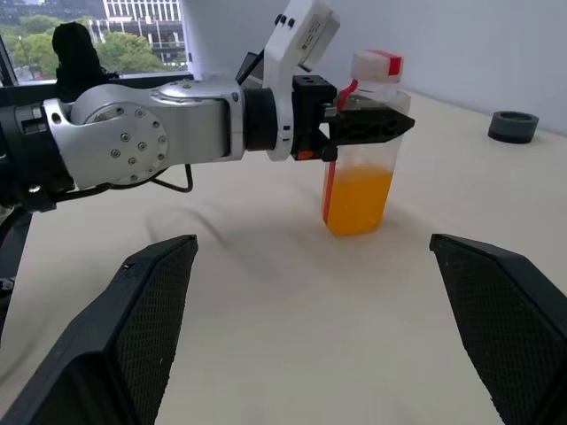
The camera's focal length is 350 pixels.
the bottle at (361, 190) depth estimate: 0.332 m
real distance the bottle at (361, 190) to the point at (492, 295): 0.262 m
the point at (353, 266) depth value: 0.304 m
